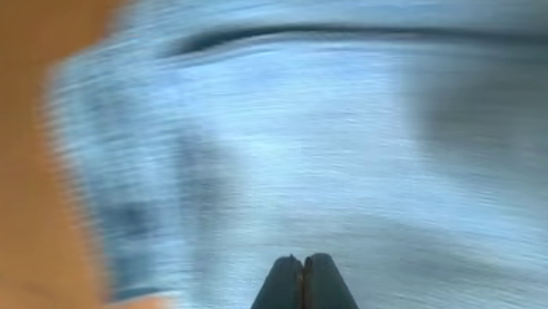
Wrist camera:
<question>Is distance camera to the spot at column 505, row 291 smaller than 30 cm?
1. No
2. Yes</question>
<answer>2</answer>
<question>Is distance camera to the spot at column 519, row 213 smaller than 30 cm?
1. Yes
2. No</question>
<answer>1</answer>
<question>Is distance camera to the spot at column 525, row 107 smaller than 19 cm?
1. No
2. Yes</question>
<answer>2</answer>
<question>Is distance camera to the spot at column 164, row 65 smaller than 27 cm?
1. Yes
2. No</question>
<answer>1</answer>
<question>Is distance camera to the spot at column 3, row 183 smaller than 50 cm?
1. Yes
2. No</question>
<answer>1</answer>
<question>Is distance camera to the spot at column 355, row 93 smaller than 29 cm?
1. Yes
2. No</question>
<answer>1</answer>
